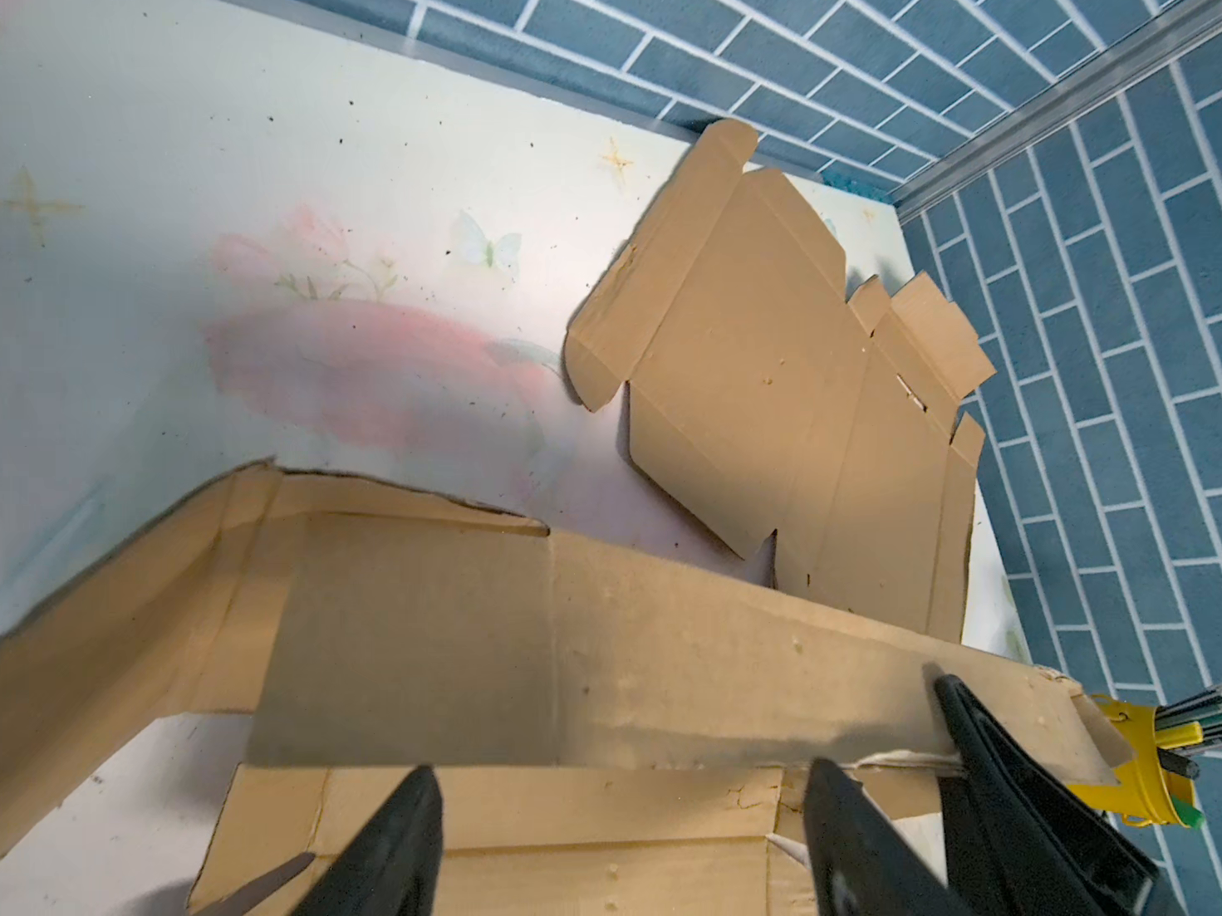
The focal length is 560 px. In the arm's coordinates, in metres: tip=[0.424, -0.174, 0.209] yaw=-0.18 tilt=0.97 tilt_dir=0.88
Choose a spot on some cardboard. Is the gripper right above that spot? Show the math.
Cardboard: pixel (798, 394)
Going straight down, the gripper lands at: (561, 774)
Gap right in the image ≈ 0.326 m
Gap up in the image ≈ 0.227 m
Image right, in the arm's axes = (cos(yaw), sin(yaw)) = (cos(-0.18), sin(-0.18)) = (0.984, -0.179)
Image up, in the arm's axes = (-sin(yaw), cos(yaw)) = (0.179, 0.984)
Move = gap right × image right + gap up × image up = 0.326 × (0.984, -0.179) + 0.227 × (0.179, 0.984) = (0.361, 0.165) m
Goal = tip + move = (0.424, -0.174) + (0.361, 0.165) = (0.785, -0.009) m
Length of the move = √(0.361² + 0.165²) = 0.397 m
Lined up (within 0.02 m)? 0.397 ≥ 0.02, so no
